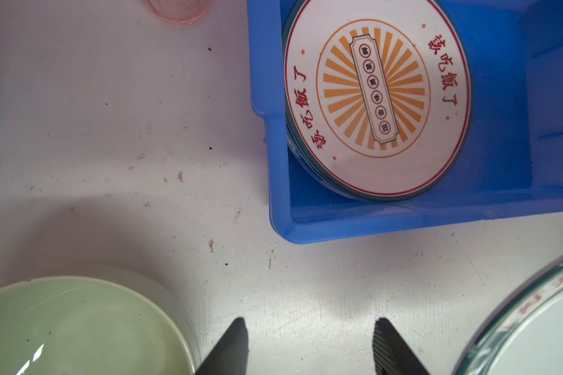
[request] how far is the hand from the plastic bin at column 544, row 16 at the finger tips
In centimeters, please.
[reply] 43.7
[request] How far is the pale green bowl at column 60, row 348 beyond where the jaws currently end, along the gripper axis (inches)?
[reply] 2.9
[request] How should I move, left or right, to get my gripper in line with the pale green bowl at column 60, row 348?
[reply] left
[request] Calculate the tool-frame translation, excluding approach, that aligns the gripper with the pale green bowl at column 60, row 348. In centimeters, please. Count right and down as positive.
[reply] -19.7, 11.4
